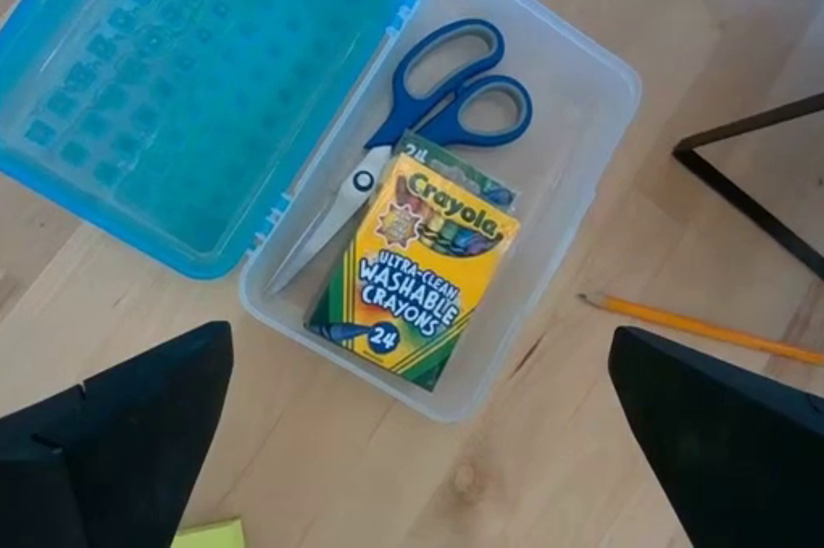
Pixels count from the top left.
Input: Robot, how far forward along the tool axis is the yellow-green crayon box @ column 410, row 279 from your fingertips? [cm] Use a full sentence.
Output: The axial distance from the jaws to the yellow-green crayon box @ column 410, row 279 is 14.2 centimeters.
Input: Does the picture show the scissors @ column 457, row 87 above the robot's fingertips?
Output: Yes.
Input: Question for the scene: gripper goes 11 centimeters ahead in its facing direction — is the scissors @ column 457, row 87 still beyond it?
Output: yes
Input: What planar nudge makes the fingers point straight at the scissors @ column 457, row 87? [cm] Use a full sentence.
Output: To point right at the scissors @ column 457, row 87, I need to shift 3.6 centimeters to the right and 4.8 centimeters up.
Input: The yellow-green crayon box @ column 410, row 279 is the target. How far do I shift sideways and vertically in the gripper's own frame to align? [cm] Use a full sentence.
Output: To line the gripper up with the yellow-green crayon box @ column 410, row 279 in its own frame, it should move 0.7 centimeters to the right and 3.9 centimeters down.
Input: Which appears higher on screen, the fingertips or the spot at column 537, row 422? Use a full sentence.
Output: The fingertips are higher in the image.
